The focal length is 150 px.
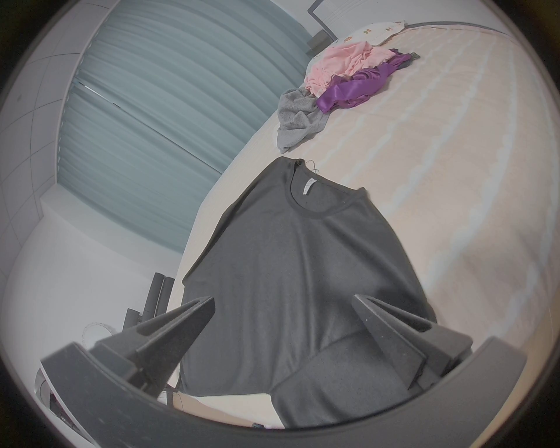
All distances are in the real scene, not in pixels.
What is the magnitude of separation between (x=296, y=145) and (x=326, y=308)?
0.373 meters

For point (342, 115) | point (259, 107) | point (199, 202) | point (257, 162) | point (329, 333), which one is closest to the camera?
point (329, 333)

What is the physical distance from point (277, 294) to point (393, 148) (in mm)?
249

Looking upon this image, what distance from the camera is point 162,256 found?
2160 mm

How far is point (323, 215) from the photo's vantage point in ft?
0.639

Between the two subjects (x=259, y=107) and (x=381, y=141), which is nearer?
(x=381, y=141)

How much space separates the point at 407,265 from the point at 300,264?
11.9cm

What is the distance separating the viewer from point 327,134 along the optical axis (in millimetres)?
287

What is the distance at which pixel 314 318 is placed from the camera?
0.137 m

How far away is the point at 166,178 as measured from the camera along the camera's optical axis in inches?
58.46

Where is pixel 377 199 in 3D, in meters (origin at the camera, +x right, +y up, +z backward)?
(0.110, 0.028, -0.152)

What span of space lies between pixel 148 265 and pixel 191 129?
213.0 centimetres

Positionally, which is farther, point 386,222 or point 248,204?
point 248,204

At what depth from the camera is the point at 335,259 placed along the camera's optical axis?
154mm

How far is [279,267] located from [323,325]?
0.100 metres

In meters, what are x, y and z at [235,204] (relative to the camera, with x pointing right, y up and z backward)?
(-0.121, 0.053, -0.403)

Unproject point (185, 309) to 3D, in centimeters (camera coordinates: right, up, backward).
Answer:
(-5.1, -4.6, -6.6)

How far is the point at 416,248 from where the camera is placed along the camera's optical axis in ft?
0.339

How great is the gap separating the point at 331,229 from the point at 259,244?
14.3 cm

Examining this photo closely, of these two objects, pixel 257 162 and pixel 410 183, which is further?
pixel 257 162

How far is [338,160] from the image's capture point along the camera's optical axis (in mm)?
228

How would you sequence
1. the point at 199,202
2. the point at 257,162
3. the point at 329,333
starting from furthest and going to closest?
the point at 199,202 → the point at 257,162 → the point at 329,333

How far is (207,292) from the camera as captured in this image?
348mm
